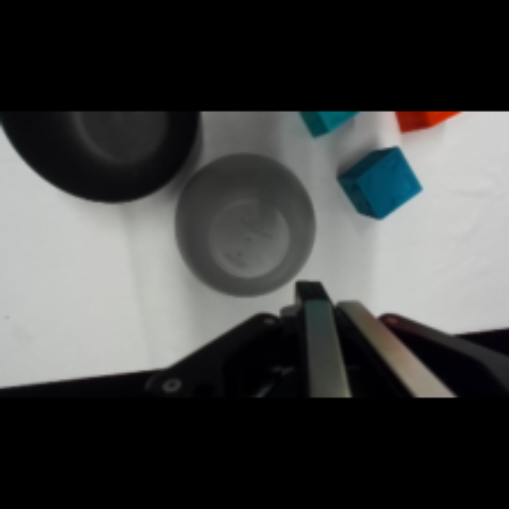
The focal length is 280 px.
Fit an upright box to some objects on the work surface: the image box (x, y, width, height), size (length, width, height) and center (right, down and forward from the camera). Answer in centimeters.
gray bowl: [177, 155, 139, 143], [15.1, 15.1, 6.3], [-0.9, -3.3, 31.5] cm
blue cube: [339, 148, 84, 72], [6.2, 6.1, 5.1], [13.9, -8.3, 32.3] cm

